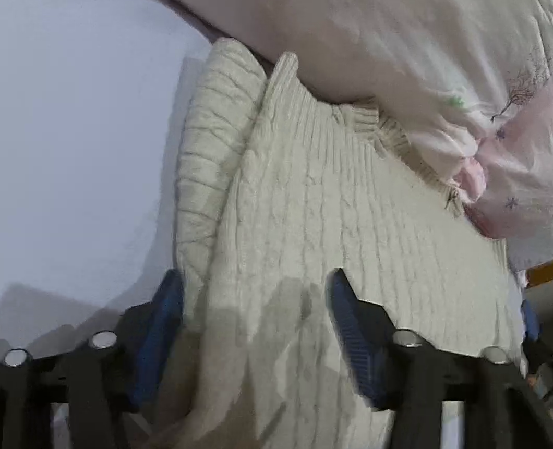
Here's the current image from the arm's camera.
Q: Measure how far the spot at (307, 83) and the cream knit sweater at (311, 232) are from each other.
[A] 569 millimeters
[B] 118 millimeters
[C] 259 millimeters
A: B
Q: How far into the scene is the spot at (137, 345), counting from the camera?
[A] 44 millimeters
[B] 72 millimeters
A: B
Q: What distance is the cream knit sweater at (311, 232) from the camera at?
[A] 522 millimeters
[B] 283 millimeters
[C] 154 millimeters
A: C
